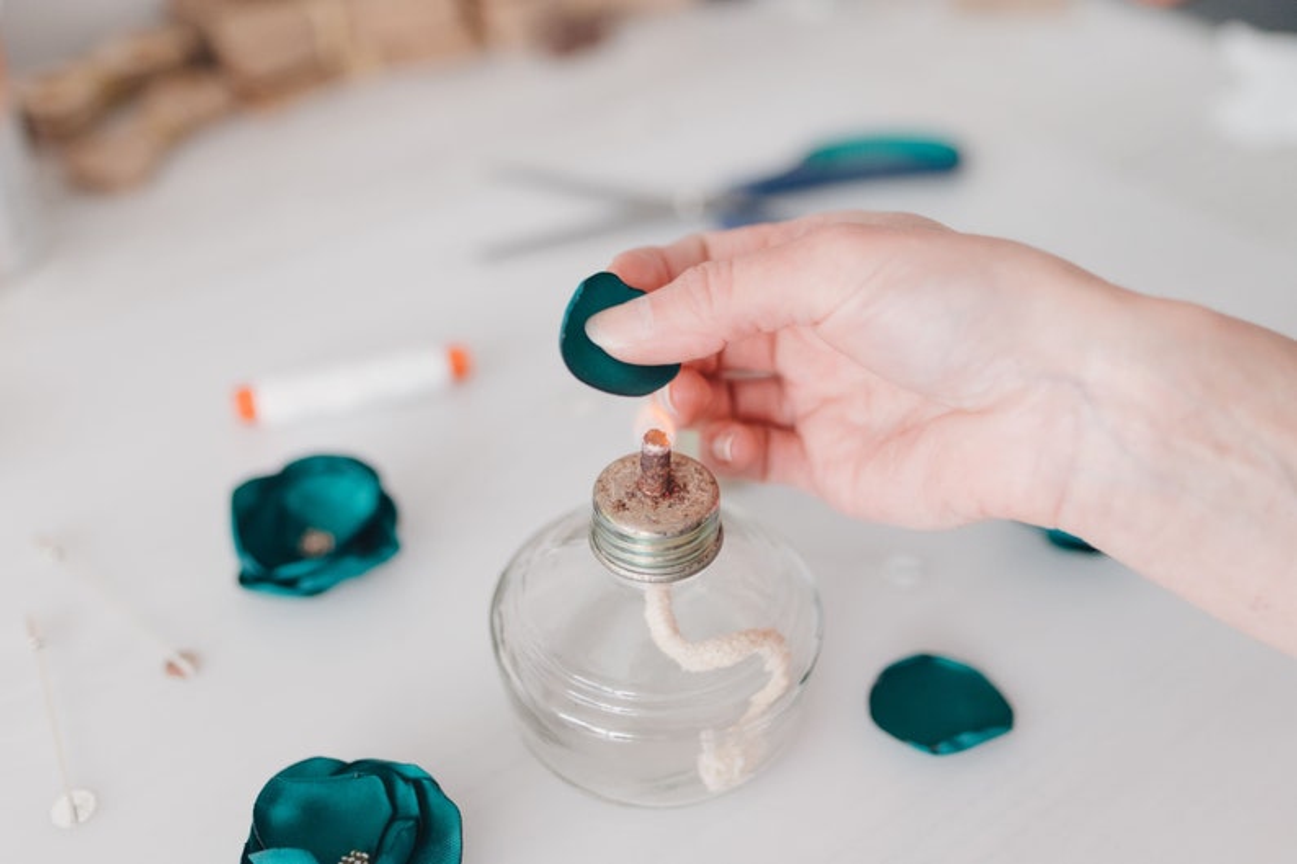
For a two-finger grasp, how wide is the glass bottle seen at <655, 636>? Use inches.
That'd be about 3.4 inches.
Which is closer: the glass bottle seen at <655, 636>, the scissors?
The glass bottle is closest.
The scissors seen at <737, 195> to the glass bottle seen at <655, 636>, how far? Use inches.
approx 10.3 inches
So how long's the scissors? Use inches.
7.3 inches.
